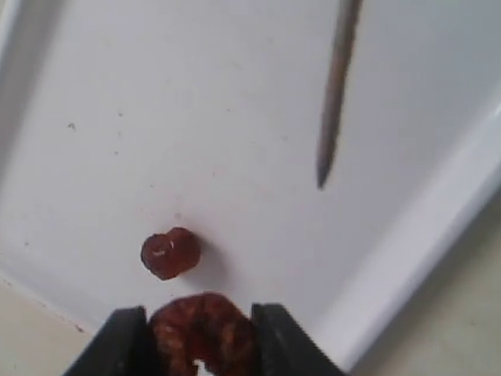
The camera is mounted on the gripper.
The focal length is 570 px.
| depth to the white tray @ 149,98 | 23.4 centimetres |
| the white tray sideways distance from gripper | 1.8 centimetres to the left |
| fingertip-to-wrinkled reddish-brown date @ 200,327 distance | 1.2 centimetres |
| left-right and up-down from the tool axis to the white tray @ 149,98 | 1.8 centimetres to the left, then 2.6 centimetres up |
